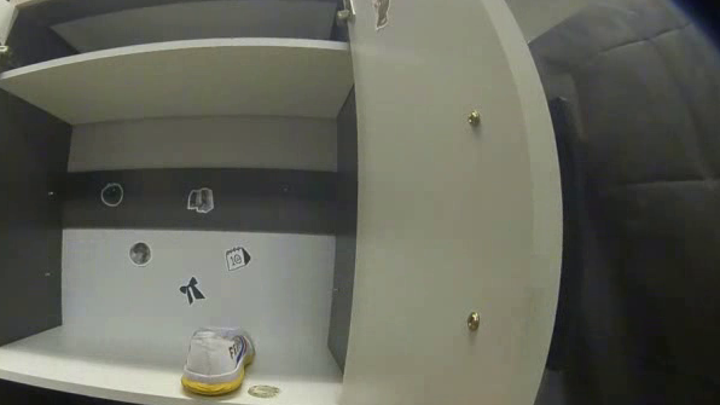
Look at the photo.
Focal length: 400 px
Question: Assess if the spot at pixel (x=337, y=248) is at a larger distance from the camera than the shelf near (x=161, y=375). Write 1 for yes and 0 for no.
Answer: 1

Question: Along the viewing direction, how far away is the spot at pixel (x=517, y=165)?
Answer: Roughly 14.5 cm

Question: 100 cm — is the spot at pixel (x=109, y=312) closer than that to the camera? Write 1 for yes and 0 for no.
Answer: 1

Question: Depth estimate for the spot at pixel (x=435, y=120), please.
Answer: Roughly 22.3 cm

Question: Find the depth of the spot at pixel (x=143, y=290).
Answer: Roughly 55.9 cm

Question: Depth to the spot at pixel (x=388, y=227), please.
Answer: Roughly 30.0 cm

